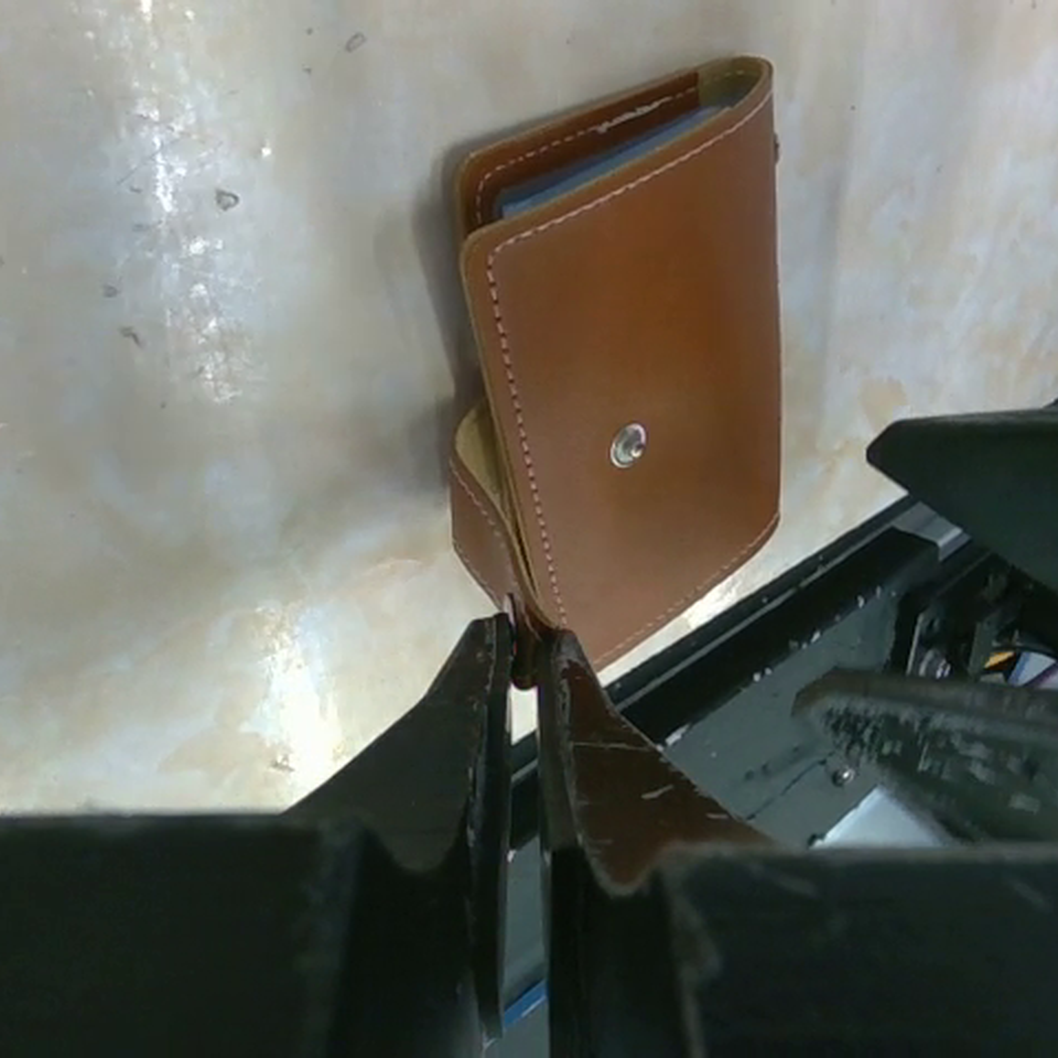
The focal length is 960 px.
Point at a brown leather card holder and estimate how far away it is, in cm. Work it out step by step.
Position in the image: (618, 450)
Opposite edges: (616, 98), (616, 655)
Span in pixels = 655 - 98 = 557 px
Real span ≈ 11.0 cm
Distance = focal length × real span / span in pixels = 960 × 11.0 / 557 = 19.0 cm
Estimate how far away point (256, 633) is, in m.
0.164
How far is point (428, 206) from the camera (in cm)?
15.1
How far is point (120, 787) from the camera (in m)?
0.158
